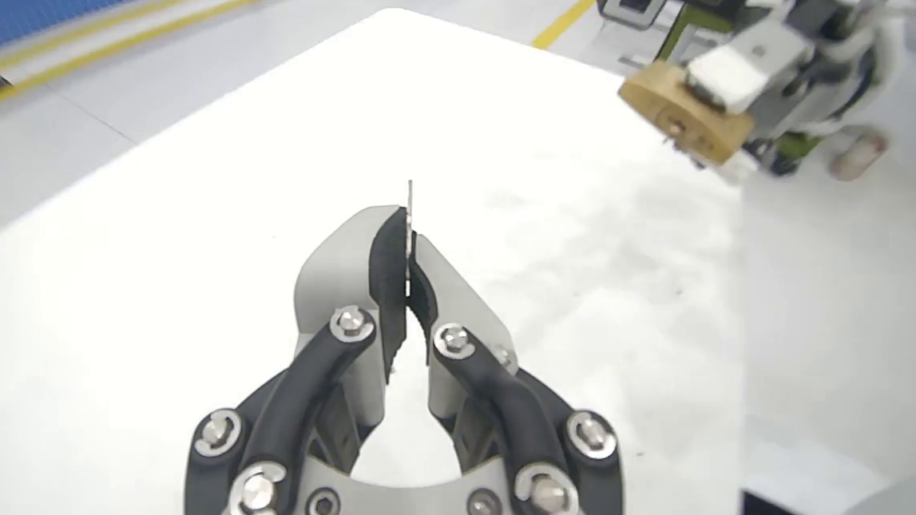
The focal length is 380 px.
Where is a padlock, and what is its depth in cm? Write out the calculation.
Location: (685, 109)
Edge pixels: (632, 74), (738, 150)
Span in the image = √((738 - 632)² + (150 - 74)²) = 130 px
Physical span ≈ 4.5 cm
Depth = focal length × physical span / span in the image = 380 × 4.5 / 130 = 13.2 cm
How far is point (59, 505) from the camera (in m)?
0.197
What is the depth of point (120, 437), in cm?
22.4
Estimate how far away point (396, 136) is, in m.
0.439
